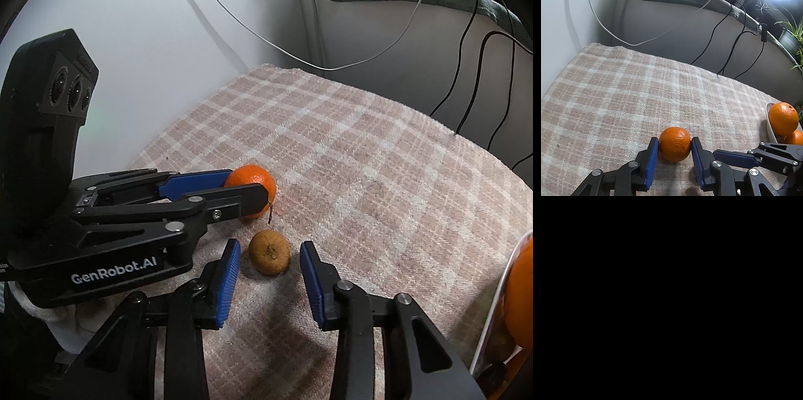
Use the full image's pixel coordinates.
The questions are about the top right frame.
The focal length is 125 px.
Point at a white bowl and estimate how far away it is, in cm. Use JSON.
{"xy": [770, 130], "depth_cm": 18.3}
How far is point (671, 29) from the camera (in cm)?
33.1
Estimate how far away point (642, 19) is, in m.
0.304
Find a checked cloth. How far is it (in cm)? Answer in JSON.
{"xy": [617, 95], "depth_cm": 15.9}
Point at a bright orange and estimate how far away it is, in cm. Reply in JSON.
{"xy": [674, 144], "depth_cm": 11.3}
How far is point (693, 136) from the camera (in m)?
0.161
